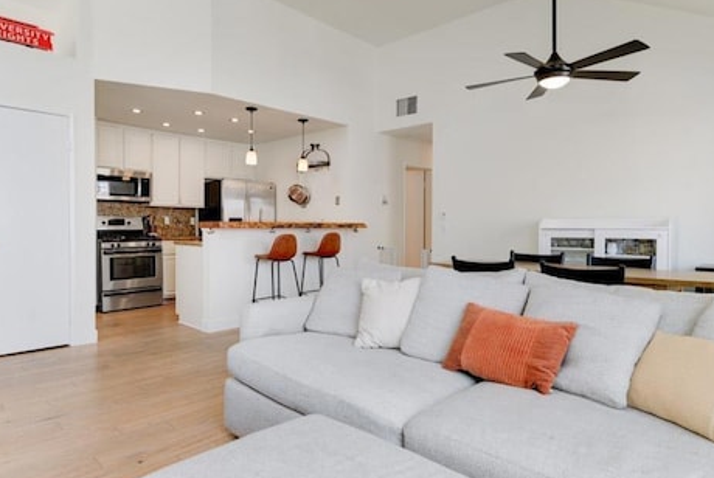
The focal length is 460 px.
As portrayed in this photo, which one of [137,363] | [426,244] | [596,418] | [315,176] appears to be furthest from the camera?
[426,244]

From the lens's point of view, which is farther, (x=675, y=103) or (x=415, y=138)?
(x=415, y=138)

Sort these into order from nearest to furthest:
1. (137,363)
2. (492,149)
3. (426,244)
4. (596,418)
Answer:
(596,418)
(137,363)
(492,149)
(426,244)

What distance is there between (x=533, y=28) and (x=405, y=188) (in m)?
2.84

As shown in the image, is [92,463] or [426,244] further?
[426,244]

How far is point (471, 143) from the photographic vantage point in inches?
225

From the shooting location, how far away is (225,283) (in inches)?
187

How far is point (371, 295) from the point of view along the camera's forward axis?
253 centimetres

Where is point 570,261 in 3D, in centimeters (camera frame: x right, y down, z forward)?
(197, 21, 441)

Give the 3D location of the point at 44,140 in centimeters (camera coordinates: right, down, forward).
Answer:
(-264, -83, 377)

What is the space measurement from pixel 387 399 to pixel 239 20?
4485 millimetres

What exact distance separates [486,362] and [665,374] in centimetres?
60

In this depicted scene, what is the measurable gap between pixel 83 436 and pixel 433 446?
72.7 inches

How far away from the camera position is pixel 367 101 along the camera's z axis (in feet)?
21.4

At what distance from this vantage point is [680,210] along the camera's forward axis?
4.43 m

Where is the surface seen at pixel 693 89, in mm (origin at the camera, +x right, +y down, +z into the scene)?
(3040, -1361, 4364)

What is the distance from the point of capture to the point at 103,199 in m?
5.72

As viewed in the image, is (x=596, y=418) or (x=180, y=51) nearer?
(x=596, y=418)

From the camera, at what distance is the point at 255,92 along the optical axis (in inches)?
198

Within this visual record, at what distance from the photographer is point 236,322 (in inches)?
191

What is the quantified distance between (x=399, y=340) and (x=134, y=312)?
4278 mm

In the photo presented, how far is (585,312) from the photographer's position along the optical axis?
6.34ft

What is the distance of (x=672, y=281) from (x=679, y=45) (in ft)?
8.81
